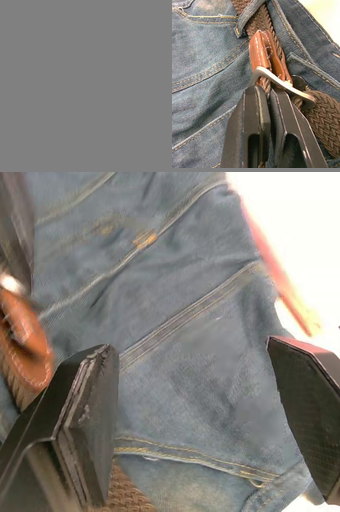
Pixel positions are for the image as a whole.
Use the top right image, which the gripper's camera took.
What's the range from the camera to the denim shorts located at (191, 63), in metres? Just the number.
0.136

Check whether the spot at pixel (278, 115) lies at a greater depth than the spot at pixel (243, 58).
no

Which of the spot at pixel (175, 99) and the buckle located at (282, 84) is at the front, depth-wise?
buckle located at (282, 84)

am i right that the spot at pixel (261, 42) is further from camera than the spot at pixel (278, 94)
yes

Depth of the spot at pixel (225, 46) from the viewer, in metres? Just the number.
0.136

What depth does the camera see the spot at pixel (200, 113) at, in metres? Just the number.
0.110

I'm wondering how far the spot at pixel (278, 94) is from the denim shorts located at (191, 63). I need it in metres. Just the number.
0.101

